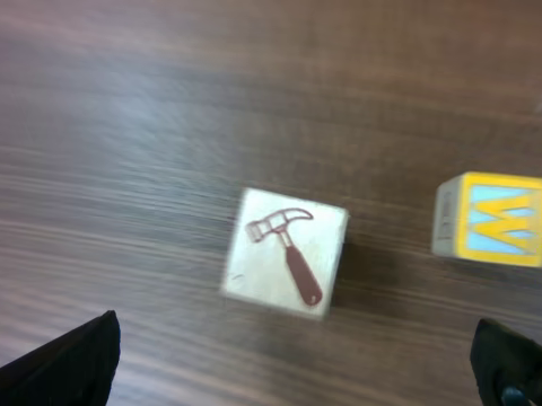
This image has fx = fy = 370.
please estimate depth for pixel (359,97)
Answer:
16.3 cm
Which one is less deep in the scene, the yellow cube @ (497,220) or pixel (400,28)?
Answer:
the yellow cube @ (497,220)
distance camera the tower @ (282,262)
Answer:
9.8 cm
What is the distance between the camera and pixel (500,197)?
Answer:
12.0 cm
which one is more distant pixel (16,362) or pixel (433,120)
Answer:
pixel (433,120)
